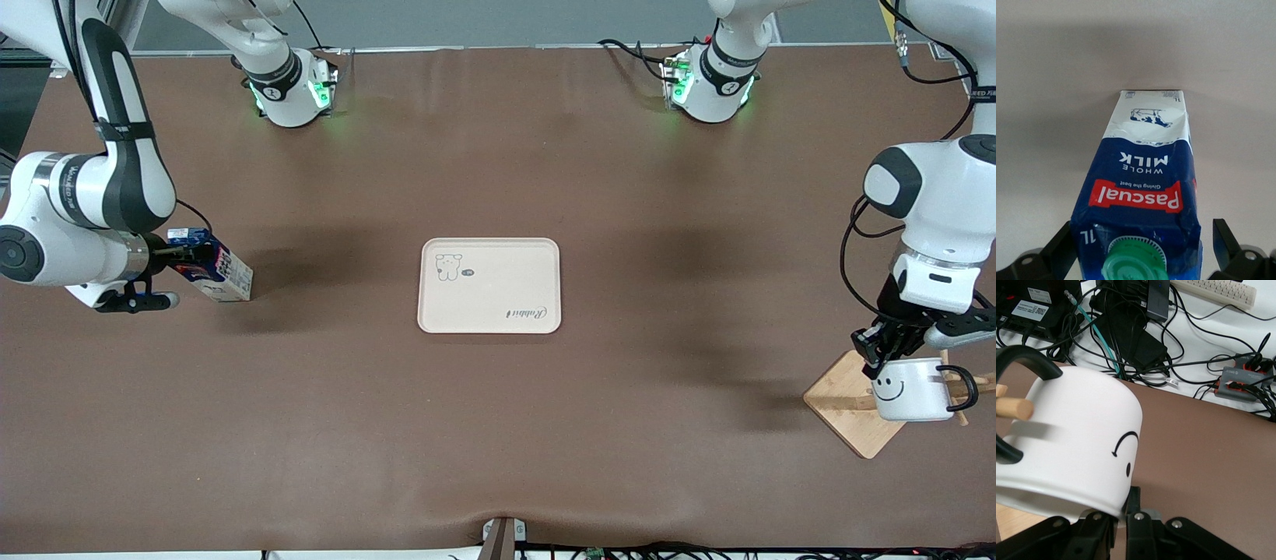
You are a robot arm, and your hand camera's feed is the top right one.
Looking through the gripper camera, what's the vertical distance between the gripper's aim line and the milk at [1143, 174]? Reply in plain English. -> In the end effector frame, the vertical misalignment between the approach axis and the milk at [1143, 174] is 3.9 centimetres up.
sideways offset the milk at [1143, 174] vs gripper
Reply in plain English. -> The side-to-side move that centers the gripper on the milk at [1143, 174] is 0.1 centimetres left.
